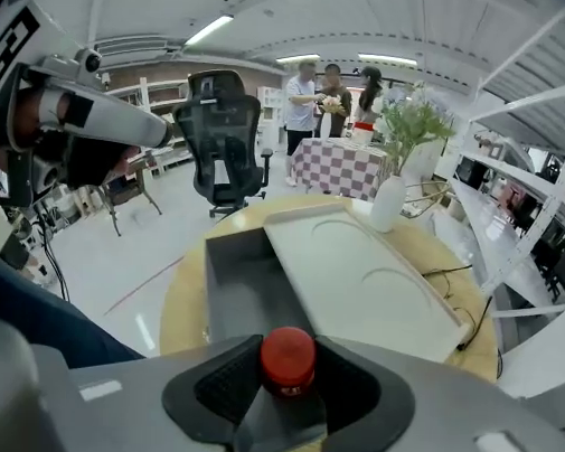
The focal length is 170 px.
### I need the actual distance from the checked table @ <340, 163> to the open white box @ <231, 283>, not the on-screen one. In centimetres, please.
117.2 cm

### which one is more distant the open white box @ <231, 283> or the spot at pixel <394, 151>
the spot at pixel <394, 151>

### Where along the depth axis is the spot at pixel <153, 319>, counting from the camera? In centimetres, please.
80.6 cm

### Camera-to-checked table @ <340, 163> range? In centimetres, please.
115.4 cm

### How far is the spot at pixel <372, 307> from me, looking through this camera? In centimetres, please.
13.3 cm

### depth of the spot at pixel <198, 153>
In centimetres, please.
105.1 cm

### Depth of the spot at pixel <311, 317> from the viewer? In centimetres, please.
13.1 cm

